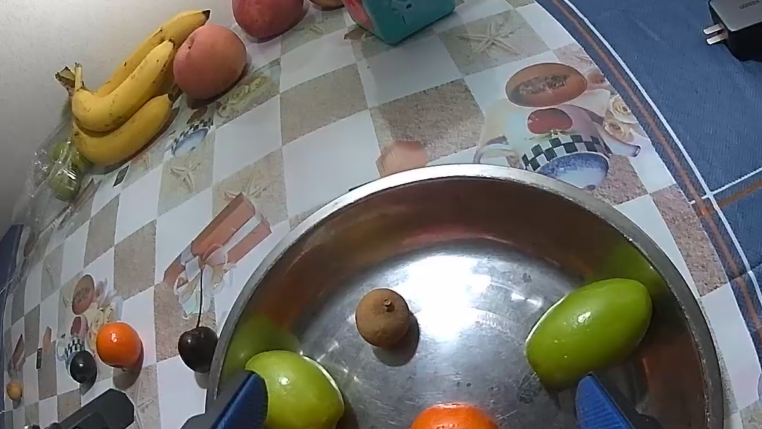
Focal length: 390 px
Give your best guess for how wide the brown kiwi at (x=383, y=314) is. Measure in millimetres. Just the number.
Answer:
26
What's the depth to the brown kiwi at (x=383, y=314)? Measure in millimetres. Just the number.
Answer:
174
